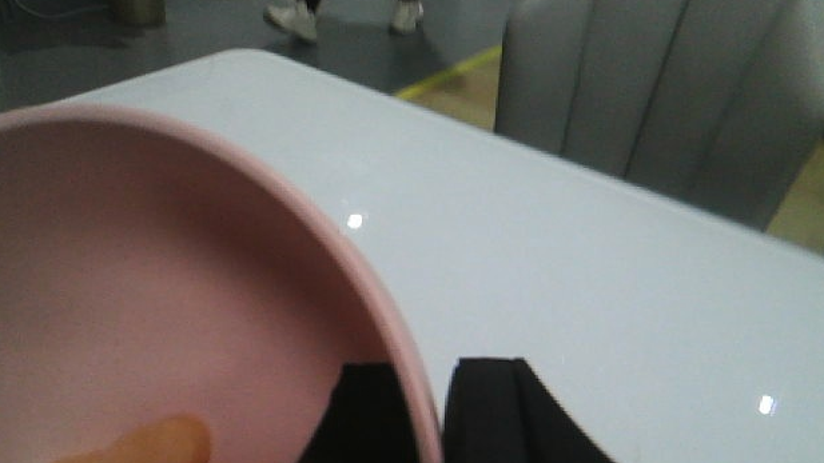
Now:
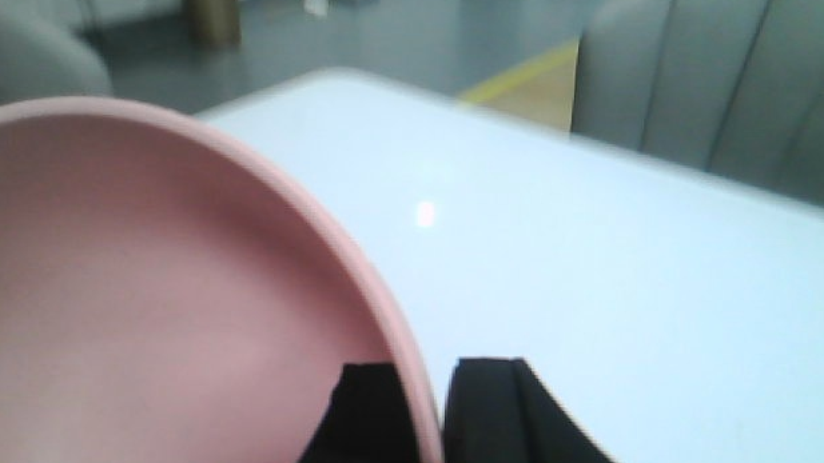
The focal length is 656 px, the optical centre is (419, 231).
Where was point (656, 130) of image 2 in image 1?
[577, 138]
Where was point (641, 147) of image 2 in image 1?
[562, 152]
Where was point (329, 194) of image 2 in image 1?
hidden
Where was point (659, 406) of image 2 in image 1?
hidden
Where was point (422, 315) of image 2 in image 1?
hidden
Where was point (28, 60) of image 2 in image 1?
out of view
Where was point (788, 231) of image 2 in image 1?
[694, 237]
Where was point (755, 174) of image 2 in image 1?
[669, 184]
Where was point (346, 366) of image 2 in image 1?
on the gripper
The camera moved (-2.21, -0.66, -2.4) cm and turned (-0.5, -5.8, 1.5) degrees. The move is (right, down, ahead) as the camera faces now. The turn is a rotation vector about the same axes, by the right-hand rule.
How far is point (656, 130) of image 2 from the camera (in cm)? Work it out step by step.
In image 1: (577, 138)
Lens distortion: small
Without the rotation = (577, 138) rotated by (0.5, 5.8, -1.5) degrees = (647, 124)
Parallax in x = 647 − 656 = -9 px, too small to triangulate
Depth by eye ≈ 109.2 cm
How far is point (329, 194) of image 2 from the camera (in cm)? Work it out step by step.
In image 1: hidden, so can't triangulate
Depth by eye ≈ 61.6 cm
